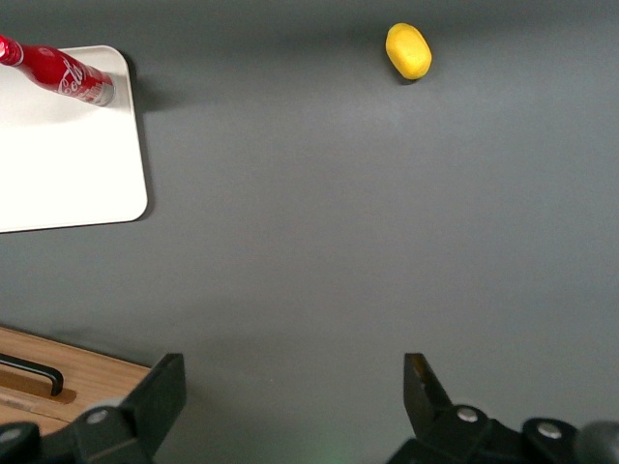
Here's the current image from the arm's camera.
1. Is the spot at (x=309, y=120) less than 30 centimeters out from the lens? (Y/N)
N
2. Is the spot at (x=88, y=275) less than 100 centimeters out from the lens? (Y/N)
Y
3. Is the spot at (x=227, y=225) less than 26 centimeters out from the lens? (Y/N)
N
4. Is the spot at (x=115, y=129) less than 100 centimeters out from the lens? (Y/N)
Y
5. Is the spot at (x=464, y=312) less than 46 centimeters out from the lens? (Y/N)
N
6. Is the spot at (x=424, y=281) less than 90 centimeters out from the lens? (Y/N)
Y
